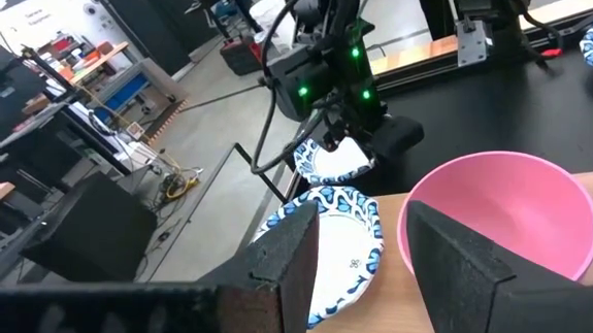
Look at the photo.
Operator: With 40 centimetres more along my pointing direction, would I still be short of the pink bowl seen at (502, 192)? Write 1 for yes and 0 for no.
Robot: 0
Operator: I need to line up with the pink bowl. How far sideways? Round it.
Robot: Right 15 centimetres.
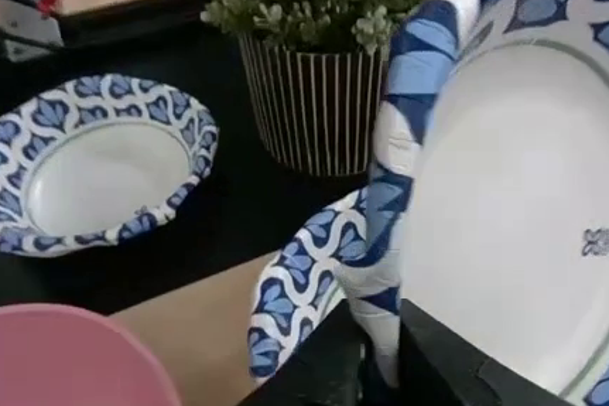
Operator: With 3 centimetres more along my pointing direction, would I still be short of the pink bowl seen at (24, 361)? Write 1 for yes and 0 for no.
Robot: 1
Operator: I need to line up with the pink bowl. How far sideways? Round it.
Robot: Left 14 centimetres.
